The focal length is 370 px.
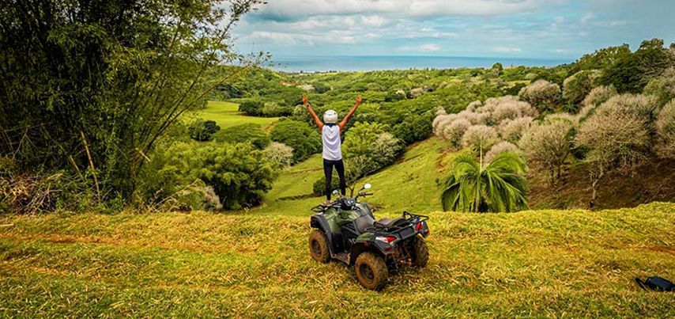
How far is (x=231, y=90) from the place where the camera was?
547 inches

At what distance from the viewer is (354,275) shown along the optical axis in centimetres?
579

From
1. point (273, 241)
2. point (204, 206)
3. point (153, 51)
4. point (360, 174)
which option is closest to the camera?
point (273, 241)

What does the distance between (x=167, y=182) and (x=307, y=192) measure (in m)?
36.9

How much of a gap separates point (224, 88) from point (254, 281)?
7893 mm

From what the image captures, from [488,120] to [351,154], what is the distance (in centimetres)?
1947

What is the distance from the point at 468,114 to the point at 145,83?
43.2 m

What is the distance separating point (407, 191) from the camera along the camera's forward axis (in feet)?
128

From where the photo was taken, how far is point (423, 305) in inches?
182

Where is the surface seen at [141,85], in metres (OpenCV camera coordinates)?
(-5.07, -1.92, 9.66)

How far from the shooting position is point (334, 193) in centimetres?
656

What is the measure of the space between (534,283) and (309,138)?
2778 inches

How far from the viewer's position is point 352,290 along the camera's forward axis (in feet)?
17.5

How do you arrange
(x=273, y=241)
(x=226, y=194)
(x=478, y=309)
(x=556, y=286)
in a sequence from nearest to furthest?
(x=478, y=309) < (x=556, y=286) < (x=273, y=241) < (x=226, y=194)

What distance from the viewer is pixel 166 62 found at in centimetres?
984

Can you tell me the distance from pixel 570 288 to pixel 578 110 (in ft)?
144

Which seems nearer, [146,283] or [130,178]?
[146,283]

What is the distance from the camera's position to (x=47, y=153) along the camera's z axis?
30.2ft

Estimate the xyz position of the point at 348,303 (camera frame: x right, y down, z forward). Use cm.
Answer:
(13, 181, 471)

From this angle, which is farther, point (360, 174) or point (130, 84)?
point (360, 174)

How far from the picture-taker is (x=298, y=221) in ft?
27.2

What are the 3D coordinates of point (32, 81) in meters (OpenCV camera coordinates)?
(-6.86, -1.74, 8.42)

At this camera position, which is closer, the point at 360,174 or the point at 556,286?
the point at 556,286
